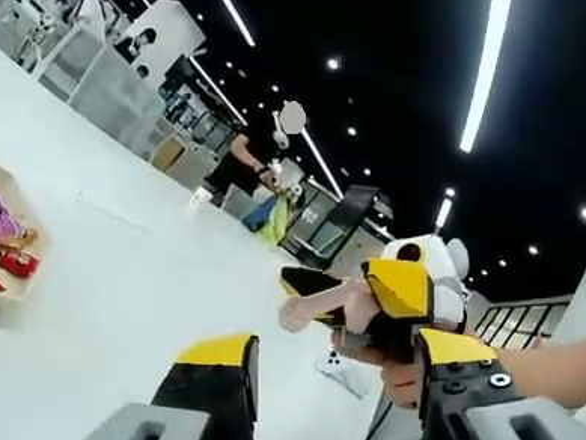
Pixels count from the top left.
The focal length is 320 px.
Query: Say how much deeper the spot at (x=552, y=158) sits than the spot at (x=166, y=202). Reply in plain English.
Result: Subtracting the depth of the spot at (x=166, y=202) from that of the spot at (x=552, y=158) gives 132 centimeters.
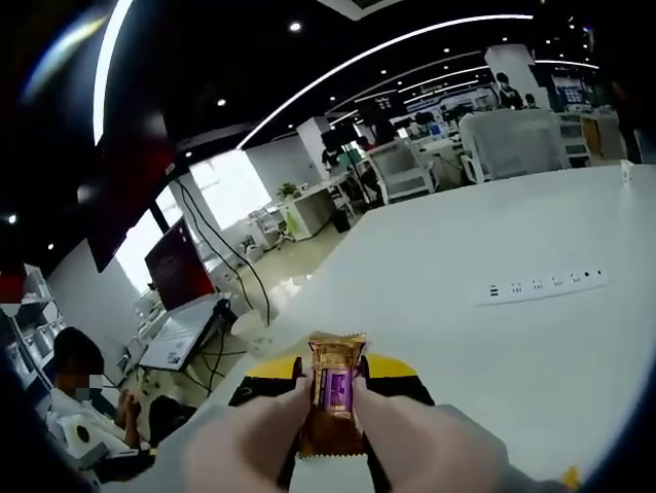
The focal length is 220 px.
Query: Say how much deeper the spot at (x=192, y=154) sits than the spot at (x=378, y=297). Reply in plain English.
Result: Subtracting the depth of the spot at (x=378, y=297) from that of the spot at (x=192, y=154) gives 350 centimeters.
